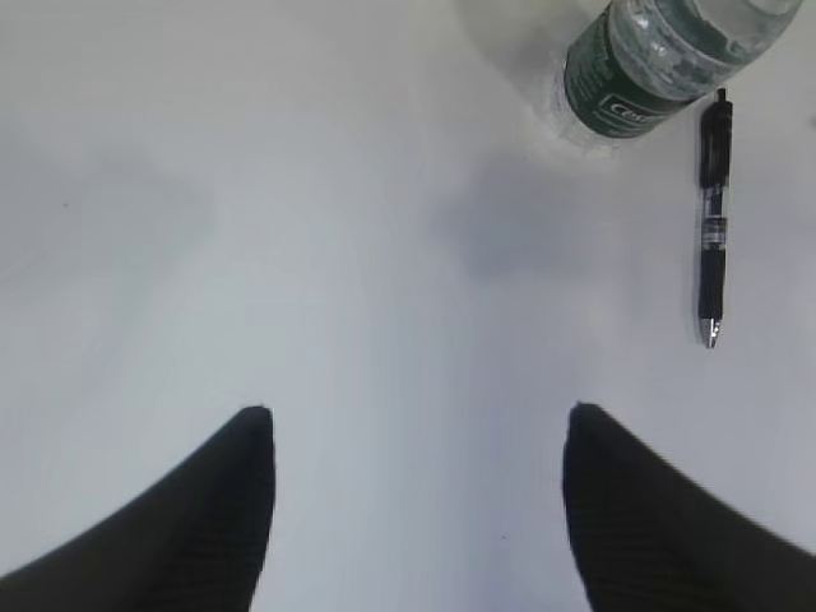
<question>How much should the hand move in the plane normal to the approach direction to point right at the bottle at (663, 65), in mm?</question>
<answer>Right 100 millimetres, then up 64 millimetres.</answer>
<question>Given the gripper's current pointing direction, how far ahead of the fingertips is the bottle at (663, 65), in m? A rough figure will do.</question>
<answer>Roughly 0.17 metres.</answer>
